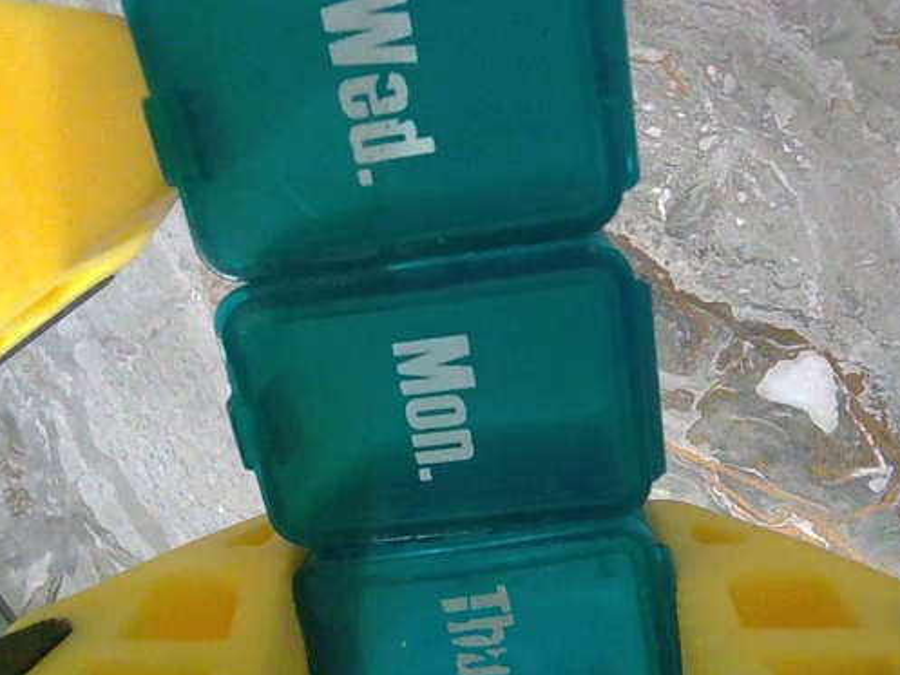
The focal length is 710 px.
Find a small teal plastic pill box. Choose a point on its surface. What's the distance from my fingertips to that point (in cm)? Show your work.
Where the fingertips would meet: pixel (488, 541), depth ~ 9.3 cm
Small teal plastic pill box: pixel (395, 82), depth ~ 6.1 cm
Forward = object depth - fingertip depth = 6.1 - 9.3 = -3.2 cm
Right of the fingertips ~ -0.8 cm
Down from the fingertips ~ -5.2 cm
Distance = sqrt(forward**2 + right**2 + down**2) = sqrt((-3.2)**2 + (-0.8)**2 + (-5.2)**2) = 6.2 cm
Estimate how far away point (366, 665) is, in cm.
7.4
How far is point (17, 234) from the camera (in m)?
0.066
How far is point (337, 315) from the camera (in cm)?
6.6
